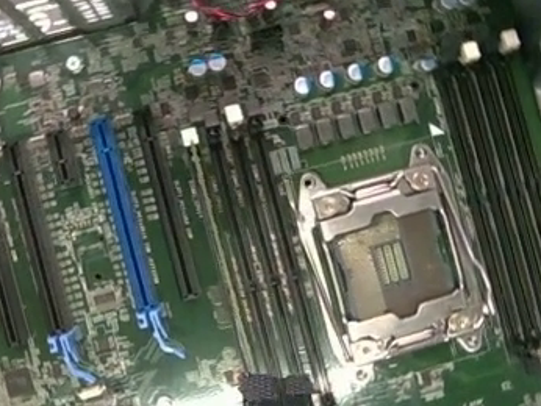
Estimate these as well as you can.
From where this photo was taken, how far away is pixel column 271, row 16? Measure in centimetres.
Close to 29.2 cm.
Estimate the distance between the camera and pixel column 344, row 339. Measure in centimetres.
Roughly 29.6 cm from the viewpoint.
Pixel column 172, row 239 is how far from the camera? Measure in centimetres.
28.1 cm or so.
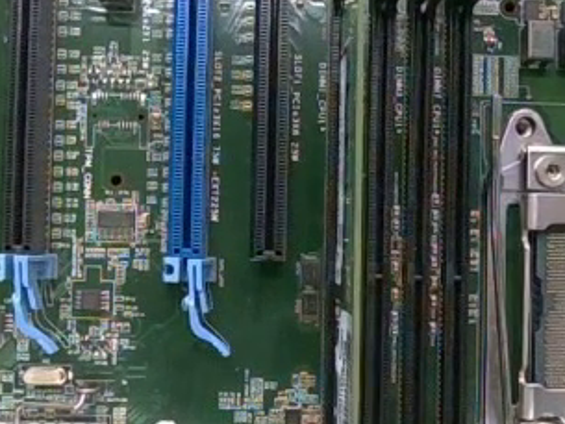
From where this photo was taken, how far away is pixel column 199, row 193? Measure in centimetres.
Close to 18.6 cm.
Estimate the distance between the camera and pixel column 543, row 397. Measure in centimetres.
Roughly 18.3 cm from the viewpoint.
Pixel column 128, row 71 is how far from the camera? Measure in centimetres.
19.4 cm or so.
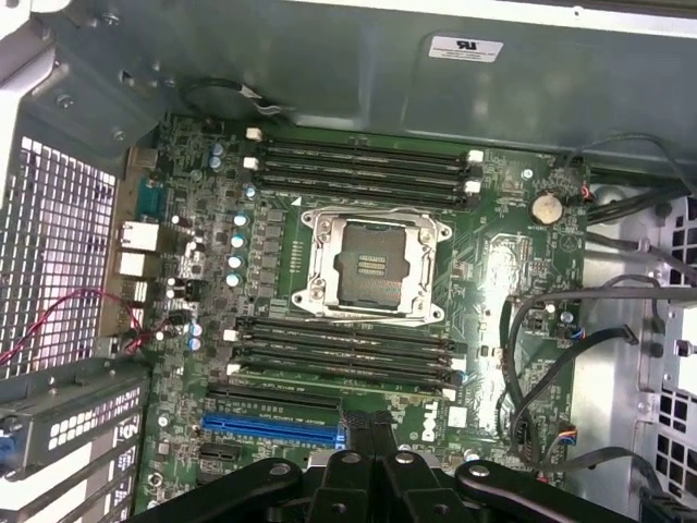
From where this photo was taken, how far away is pixel column 619, row 231? Measure in centimetres.
Close to 31.0 cm.
Estimate the distance between the camera and pixel column 182, row 314. Measure in centimetres.
Roughly 29.2 cm from the viewpoint.
Pixel column 490, row 426 is how far from the camera? Measure in centimetres.
28.6 cm or so.
